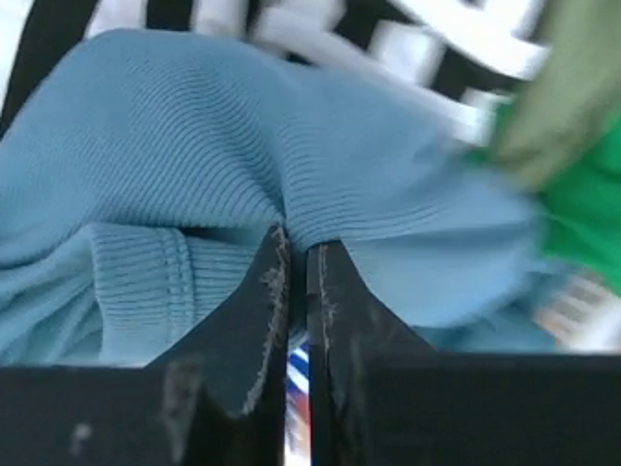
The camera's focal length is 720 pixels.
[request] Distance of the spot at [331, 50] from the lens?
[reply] About 9.3 inches.
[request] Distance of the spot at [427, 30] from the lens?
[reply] About 9.1 inches.
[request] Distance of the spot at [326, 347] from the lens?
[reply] About 3.4 inches.
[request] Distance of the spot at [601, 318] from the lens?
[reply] About 12.8 inches.
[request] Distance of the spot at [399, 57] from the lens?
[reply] About 9.2 inches.
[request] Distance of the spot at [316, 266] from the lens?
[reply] About 4.7 inches.
